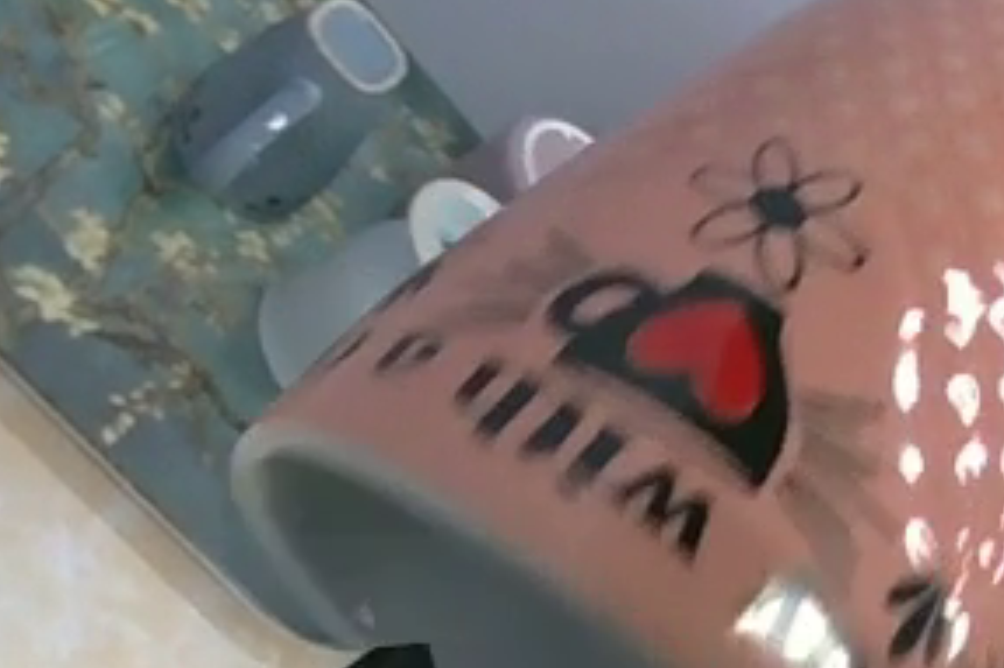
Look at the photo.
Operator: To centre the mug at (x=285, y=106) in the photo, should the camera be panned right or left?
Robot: left
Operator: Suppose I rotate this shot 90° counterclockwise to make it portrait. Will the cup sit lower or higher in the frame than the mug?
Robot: higher
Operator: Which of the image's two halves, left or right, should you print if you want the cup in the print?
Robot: right
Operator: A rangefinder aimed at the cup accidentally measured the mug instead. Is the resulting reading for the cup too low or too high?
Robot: too high
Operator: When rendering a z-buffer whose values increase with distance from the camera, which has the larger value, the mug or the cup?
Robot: the mug
